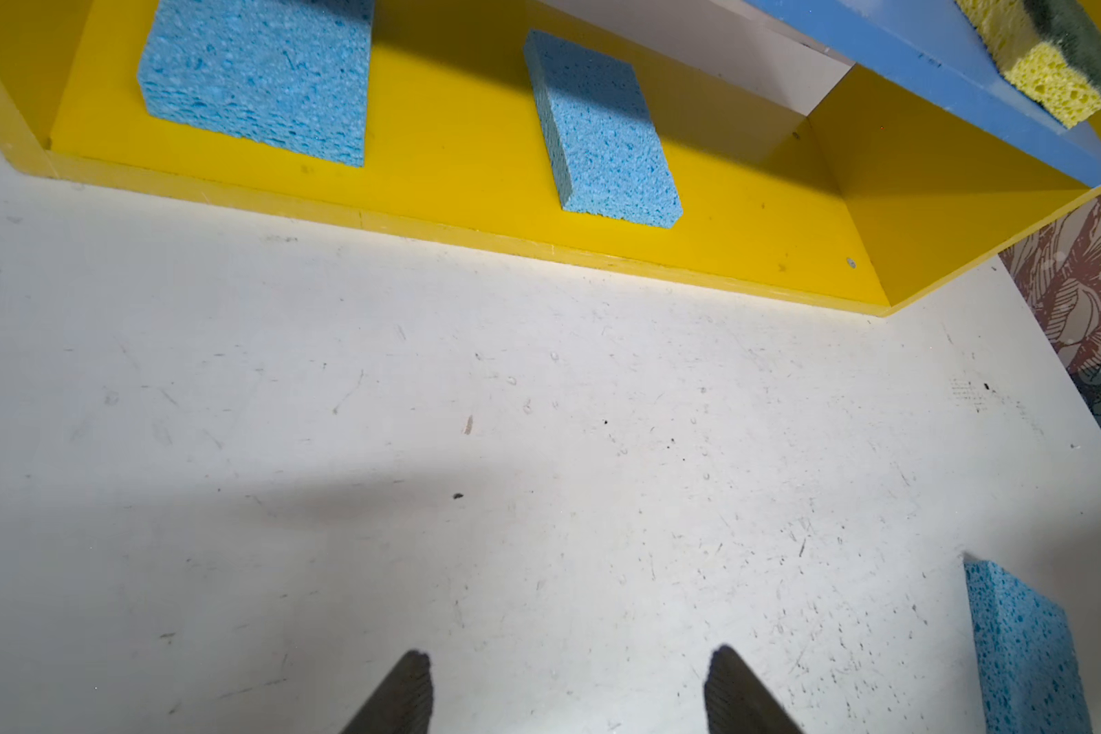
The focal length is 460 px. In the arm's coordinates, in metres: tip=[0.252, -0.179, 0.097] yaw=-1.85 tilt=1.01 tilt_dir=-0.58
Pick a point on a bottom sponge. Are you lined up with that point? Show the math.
Bottom sponge: at (1039, 729)
Spot straight below the gripper: (464, 662)
Gap right in the picture ~ 0.320 m
Gap up in the picture ~ -0.032 m
Picture right, in the arm's axes = (cos(yaw), sin(yaw)) = (cos(-1.85), sin(-1.85)) = (-0.276, -0.961)
Picture up, in the arm's axes = (-sin(yaw), cos(yaw)) = (0.961, -0.276)
Move = gap right * picture right + gap up * picture up = 0.320 * (-0.276, -0.961) + (-0.032) * (0.961, -0.276) = (-0.119, -0.299) m
New position = tip + move = (0.252, -0.179) + (-0.119, -0.299) = (0.133, -0.478) m
Distance to move = sqrt((-0.119)**2 + (-0.299)**2) = 0.322 m
Lined up (within 0.02 m)? 0.322 >= 0.02, so no
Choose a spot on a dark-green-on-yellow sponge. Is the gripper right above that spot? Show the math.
Dark-green-on-yellow sponge: at (1058, 61)
Spot straight below the gripper: (464, 662)
Gap right in the picture ~ 0.209 m
Gap up in the picture ~ 0.226 m
Picture right, in the arm's axes = (cos(yaw), sin(yaw)) = (cos(-1.85), sin(-1.85)) = (-0.276, -0.961)
Picture up, in the arm's axes = (-sin(yaw), cos(yaw)) = (0.961, -0.276)
Move = gap right * picture right + gap up * picture up = 0.209 * (-0.276, -0.961) + 0.226 * (0.961, -0.276) = (0.160, -0.263) m
New position = tip + move = (0.252, -0.179) + (0.160, -0.263) = (0.412, -0.442) m
Distance to move = sqrt(0.160**2 + (-0.263)**2) = 0.308 m
Lined up (within 0.02 m)? 0.308 >= 0.02, so no
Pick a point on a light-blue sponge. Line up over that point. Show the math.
Light-blue sponge: at (255, 70)
Spot straight below the gripper: (464, 662)
Gap right in the picture ~ -0.113 m
Gap up in the picture ~ 0.198 m
Picture right, in the arm's axes = (cos(yaw), sin(yaw)) = (cos(-1.85), sin(-1.85)) = (-0.276, -0.961)
Picture up, in the arm's axes = (-sin(yaw), cos(yaw)) = (0.961, -0.276)
Move = gap right * picture right + gap up * picture up = -0.113 * (-0.276, -0.961) + 0.198 * (0.961, -0.276) = (0.221, 0.054) m
New position = tip + move = (0.252, -0.179) + (0.221, 0.054) = (0.473, -0.125) m
Distance to move = sqrt(0.221**2 + 0.054**2) = 0.228 m
Lined up before the move (within 0.02 m)? 0.228 >= 0.02, so no
